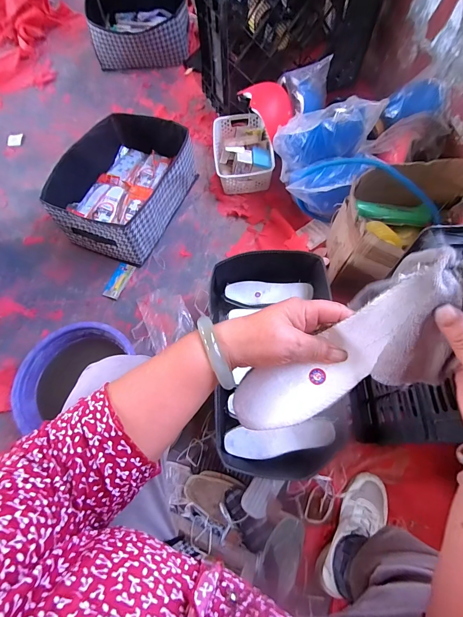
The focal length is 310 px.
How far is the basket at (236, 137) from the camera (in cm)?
110.5
